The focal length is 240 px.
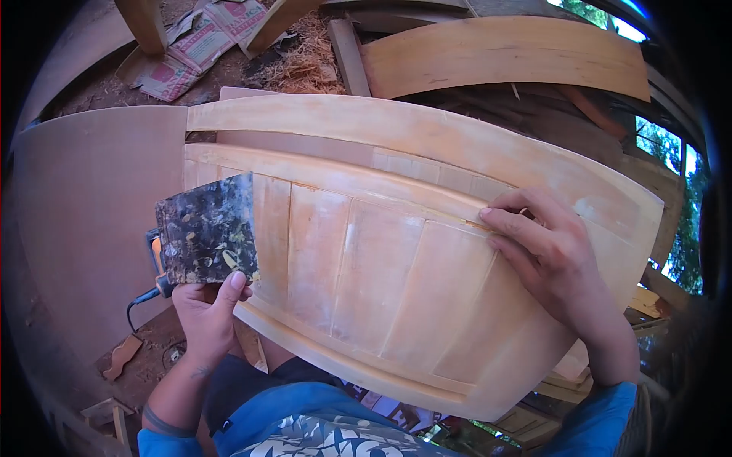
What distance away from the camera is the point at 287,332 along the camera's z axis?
0.351 metres

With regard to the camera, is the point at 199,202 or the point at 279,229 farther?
the point at 279,229

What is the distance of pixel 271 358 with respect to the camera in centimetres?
52.4

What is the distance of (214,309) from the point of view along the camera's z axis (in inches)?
7.19

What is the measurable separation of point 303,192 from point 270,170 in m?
0.056

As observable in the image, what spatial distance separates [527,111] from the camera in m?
0.787

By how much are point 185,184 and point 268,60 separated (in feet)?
2.198

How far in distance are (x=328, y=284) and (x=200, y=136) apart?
76.0cm

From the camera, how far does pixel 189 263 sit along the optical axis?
6.72 inches

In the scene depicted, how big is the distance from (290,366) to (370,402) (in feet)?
1.558

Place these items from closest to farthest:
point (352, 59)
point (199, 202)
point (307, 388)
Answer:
1. point (199, 202)
2. point (307, 388)
3. point (352, 59)

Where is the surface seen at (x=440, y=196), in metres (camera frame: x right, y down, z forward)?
(0.072, -0.037, 0.199)

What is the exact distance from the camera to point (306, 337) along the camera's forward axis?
0.337 metres

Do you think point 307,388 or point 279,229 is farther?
point 307,388

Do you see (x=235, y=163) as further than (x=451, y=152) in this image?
Yes

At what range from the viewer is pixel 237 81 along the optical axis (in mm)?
627

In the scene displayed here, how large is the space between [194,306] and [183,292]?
0.059 feet

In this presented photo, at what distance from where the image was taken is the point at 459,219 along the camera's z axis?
0.200 metres

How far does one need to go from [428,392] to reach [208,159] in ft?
1.638

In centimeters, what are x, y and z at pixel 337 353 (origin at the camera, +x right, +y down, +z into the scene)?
(-3.4, 17.4, 32.2)

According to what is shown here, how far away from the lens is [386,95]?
98.8 cm

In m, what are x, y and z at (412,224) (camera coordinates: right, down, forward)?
(0.049, -0.012, 0.217)

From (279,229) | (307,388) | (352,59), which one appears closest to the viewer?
(279,229)
